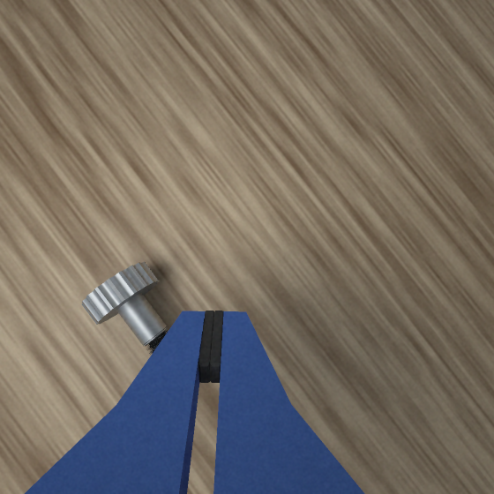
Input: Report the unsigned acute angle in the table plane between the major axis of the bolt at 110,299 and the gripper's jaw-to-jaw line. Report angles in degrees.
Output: 51
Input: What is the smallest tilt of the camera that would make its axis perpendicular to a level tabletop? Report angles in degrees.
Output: 5
